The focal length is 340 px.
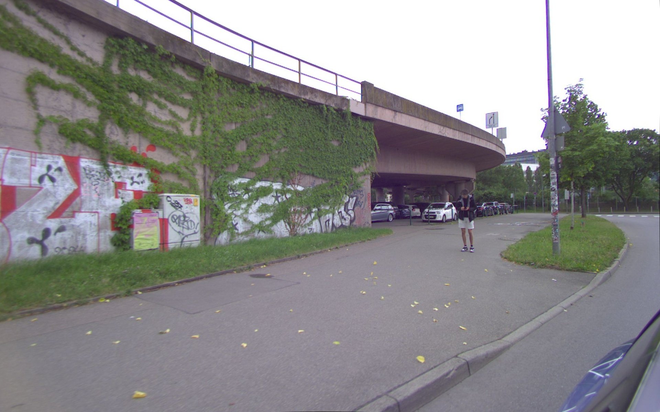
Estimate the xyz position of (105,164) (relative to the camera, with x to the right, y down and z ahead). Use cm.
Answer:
(-500, -82, 775)

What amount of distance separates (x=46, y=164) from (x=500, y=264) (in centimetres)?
1003

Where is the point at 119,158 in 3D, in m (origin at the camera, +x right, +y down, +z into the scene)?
(-4.88, -0.99, 8.06)

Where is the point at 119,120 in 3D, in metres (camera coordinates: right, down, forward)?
(-4.88, -1.86, 8.07)

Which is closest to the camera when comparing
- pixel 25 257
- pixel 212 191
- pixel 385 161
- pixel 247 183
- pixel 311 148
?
pixel 25 257

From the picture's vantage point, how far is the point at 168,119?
9280 mm

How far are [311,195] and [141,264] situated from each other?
26.8 feet

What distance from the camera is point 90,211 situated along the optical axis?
7509 mm

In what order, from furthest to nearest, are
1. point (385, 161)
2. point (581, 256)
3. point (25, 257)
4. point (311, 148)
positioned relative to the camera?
point (385, 161) → point (311, 148) → point (581, 256) → point (25, 257)

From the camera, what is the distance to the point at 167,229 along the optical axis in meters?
8.77

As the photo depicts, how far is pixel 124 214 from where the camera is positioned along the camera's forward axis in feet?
26.2

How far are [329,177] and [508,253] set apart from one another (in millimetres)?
7685

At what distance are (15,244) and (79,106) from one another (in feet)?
9.76

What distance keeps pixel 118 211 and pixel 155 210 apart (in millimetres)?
797

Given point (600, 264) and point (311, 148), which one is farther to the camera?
point (311, 148)

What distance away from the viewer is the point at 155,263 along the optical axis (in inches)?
267

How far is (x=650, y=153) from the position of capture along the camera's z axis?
4995 cm

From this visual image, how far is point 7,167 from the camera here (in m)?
6.21

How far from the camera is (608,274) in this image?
6.92 m

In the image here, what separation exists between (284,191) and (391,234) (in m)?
5.35

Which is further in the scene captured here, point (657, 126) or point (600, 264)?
point (657, 126)

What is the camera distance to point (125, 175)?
8.25 meters
